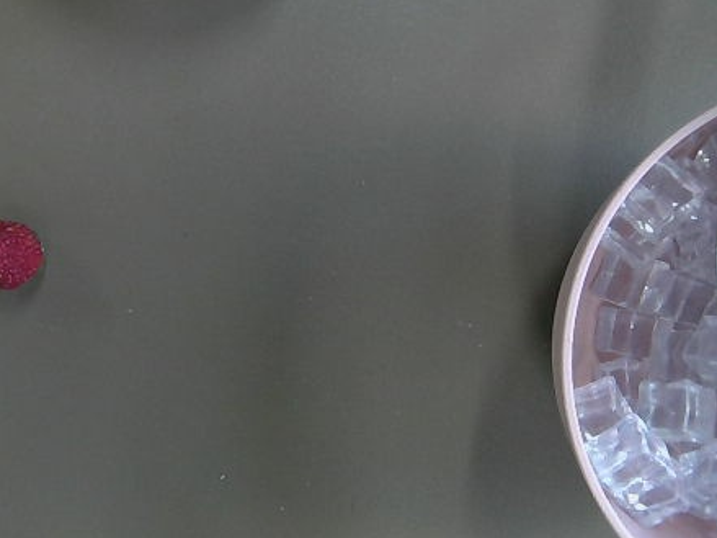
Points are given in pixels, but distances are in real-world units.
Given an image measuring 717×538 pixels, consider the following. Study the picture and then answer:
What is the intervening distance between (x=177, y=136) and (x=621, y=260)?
0.677 ft

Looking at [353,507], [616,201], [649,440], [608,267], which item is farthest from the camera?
[353,507]

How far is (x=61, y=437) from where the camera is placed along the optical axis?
348mm

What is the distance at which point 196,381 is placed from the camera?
1.151ft

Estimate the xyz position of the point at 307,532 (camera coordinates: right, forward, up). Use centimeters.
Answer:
(-2.4, 35.3, -12.3)

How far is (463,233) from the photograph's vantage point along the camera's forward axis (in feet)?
1.169

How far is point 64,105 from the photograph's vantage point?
0.349 metres

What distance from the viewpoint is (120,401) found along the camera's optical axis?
13.74 inches

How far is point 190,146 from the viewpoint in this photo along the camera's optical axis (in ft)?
1.153

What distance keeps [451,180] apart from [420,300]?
5.8 centimetres

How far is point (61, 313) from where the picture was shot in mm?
348

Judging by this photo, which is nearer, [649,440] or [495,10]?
[649,440]

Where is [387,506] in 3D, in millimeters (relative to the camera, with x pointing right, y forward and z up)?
(14, 354, -111)

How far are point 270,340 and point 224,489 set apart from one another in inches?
2.86

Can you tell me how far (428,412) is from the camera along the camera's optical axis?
1.166 ft

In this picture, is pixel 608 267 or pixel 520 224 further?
pixel 520 224

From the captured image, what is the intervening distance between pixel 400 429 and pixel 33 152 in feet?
0.707

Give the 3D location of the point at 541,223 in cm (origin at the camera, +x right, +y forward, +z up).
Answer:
(8.6, 35.8, 2.1)

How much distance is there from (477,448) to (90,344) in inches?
7.38

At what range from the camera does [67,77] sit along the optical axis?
0.349 m

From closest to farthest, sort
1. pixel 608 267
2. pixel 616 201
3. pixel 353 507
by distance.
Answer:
pixel 616 201 → pixel 608 267 → pixel 353 507

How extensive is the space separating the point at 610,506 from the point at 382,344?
0.417 feet
